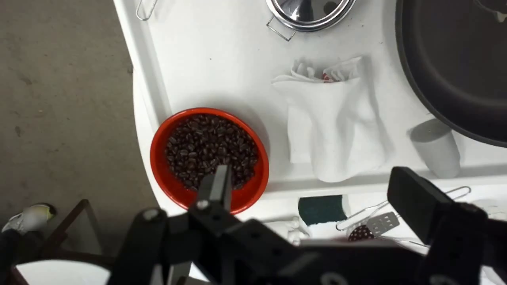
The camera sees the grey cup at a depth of 13.8 inches.
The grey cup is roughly 1.8 inches across.
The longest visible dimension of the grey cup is 3.1 inches.
